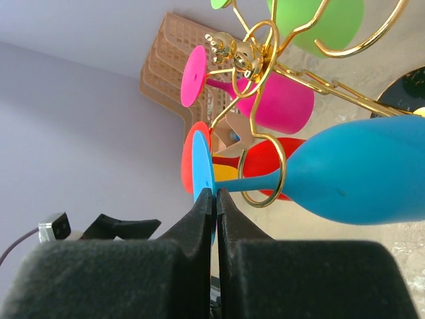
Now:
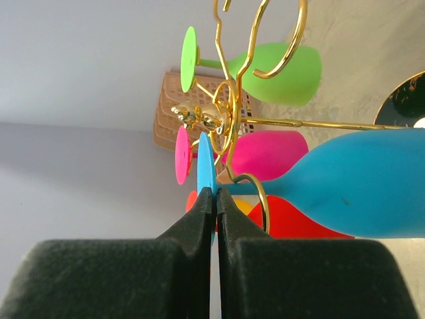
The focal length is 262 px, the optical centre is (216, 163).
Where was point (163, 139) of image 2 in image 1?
[151, 88]
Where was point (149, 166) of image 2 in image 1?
[130, 114]
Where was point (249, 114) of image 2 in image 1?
hidden
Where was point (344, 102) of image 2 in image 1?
[346, 73]
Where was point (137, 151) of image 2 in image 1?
[120, 97]
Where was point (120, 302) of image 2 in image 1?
on the gripper
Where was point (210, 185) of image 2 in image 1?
on the gripper
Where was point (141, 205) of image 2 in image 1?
[118, 152]
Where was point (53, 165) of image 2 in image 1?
[25, 94]
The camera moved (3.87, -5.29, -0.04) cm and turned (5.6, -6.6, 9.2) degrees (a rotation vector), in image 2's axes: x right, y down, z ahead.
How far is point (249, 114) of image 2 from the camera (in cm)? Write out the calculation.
In image 1: hidden, so can't triangulate
Depth ≈ 77.6 cm
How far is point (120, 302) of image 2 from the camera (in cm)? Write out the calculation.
In image 1: it moves with the camera, so can't triangulate
Depth ≈ 3.0 cm
